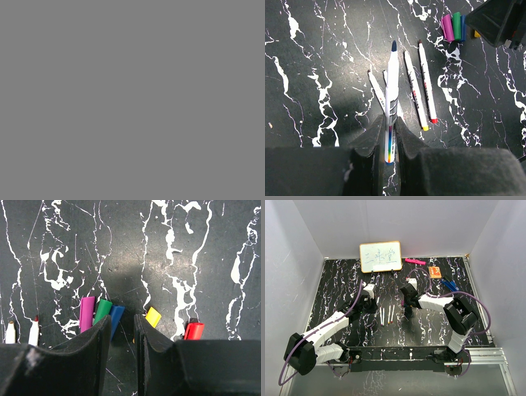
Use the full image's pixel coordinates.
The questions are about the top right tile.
how far away is the loose pens @ x=416, y=92 from the held pen @ x=392, y=82
1: 8.9 centimetres
2: 13.6 centimetres
Answer:
2
What's the camera's distance to the loose pens @ x=416, y=92?
1: 38.7 centimetres
2: 25.0 centimetres
Answer:
2
Work out how far the held pen @ x=392, y=82 is from the camera's viewpoint.
1: 7.9 centimetres
2: 11.8 centimetres
3: 5.3 centimetres
4: 3.5 centimetres
Answer:
2
